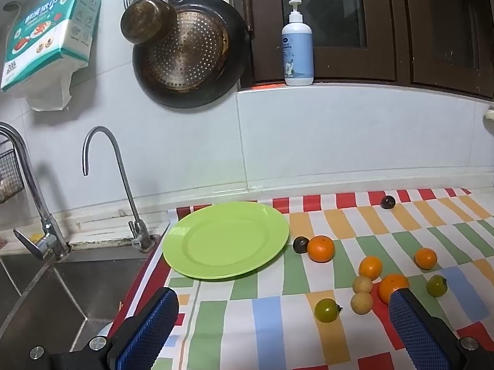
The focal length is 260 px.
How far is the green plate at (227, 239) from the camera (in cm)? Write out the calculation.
True span ≈ 21.7 cm
Opposite edges: (163, 253), (289, 228)
Span in the image = √((289 − 163)² + (253 − 228)²) = 128 px
Distance = focal length × true span / span in the image = 260 × 21.7 / 128 = 44.1 cm
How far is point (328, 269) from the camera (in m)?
0.362
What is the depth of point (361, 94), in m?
0.461
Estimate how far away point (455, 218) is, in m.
0.453
